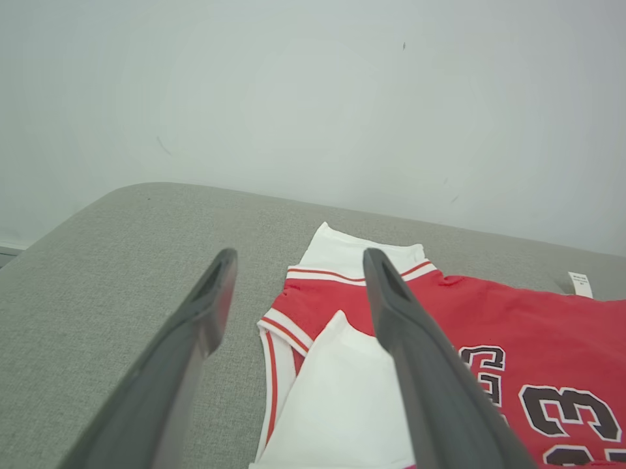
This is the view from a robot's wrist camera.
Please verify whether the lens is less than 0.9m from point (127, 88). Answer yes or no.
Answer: yes
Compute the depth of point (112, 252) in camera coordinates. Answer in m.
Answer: approx. 0.329m
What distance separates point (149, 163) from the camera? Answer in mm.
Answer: approx. 593mm
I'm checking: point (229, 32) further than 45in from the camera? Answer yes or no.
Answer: no
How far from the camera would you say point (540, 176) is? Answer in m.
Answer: approx. 0.612m
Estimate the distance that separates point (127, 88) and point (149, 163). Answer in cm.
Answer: approx. 13.6cm
